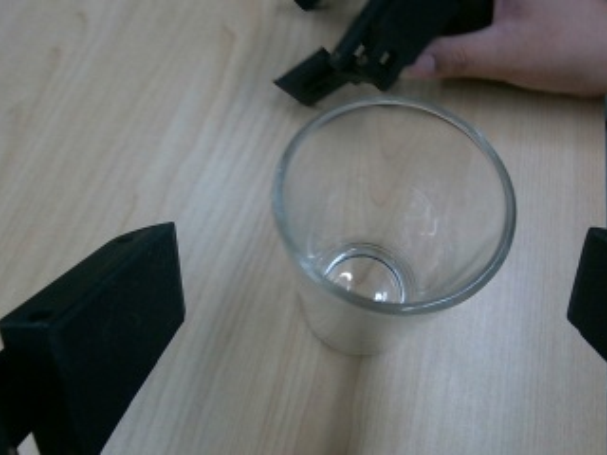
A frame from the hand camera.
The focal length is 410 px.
What distance separates the point at (16, 236) from the point at (145, 158)? I need it in millimetres. Return JSON.
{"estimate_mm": 76}
how far away is the point at (16, 236) from the camera in this shot
I need it in millimetres. Return JSON.
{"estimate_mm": 228}
From where this photo was taken, how far away is the point at (520, 433)? I need it in millimetres. Return JSON.
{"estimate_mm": 176}
Estimate depth: the point at (164, 99). I need it in millimetres. Return JSON.
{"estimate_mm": 258}
Between the point at (164, 99) and the point at (549, 421), what's the distance? I need it in millimetres. Return JSON.
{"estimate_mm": 270}
Please determine whether the point at (482, 76) is closer to the camera than the point at (549, 421). Return JSON.
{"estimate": false}
How far back from the lens is the point at (560, 203)? I need it in millimetres. Return JSON.
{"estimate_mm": 217}
